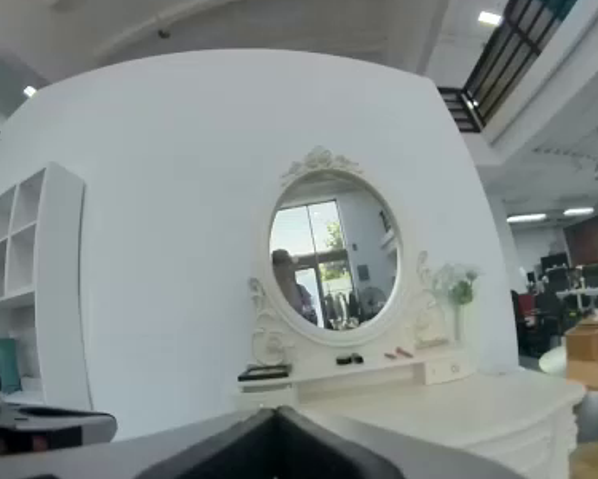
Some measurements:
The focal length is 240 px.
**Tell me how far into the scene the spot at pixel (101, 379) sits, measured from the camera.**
Close to 0.760 meters.

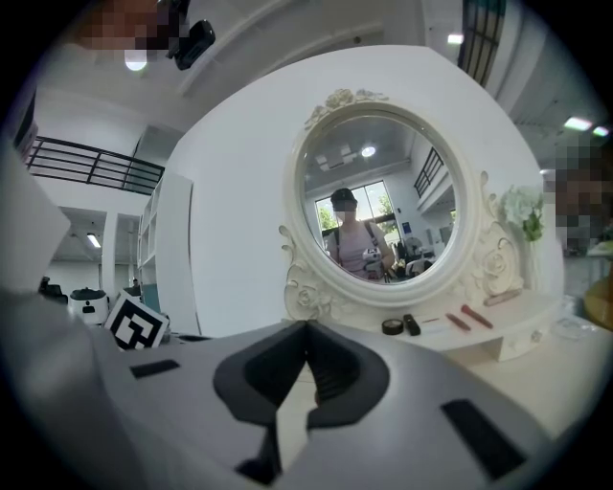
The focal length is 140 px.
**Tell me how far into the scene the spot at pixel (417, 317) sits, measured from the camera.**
Close to 0.277 meters.

